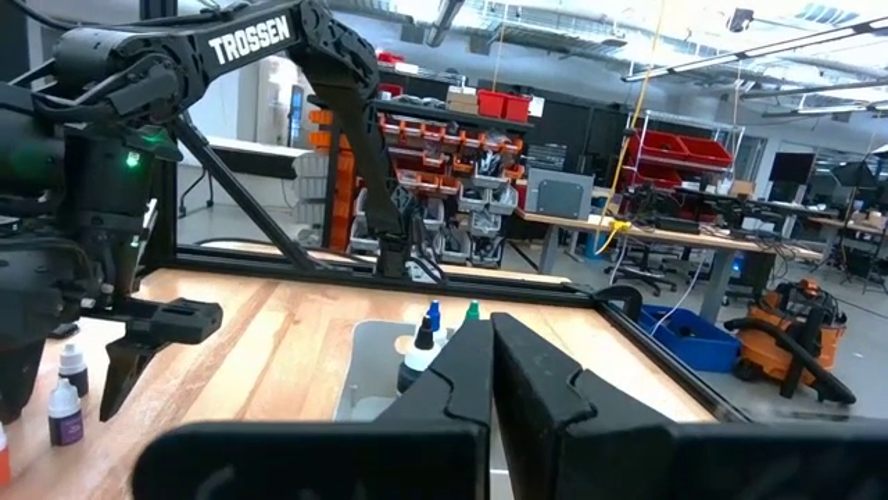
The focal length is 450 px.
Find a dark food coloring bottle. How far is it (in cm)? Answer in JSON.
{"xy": [65, 417], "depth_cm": 32.0}
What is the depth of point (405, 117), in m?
2.337
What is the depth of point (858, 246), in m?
4.610
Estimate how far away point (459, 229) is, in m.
2.404
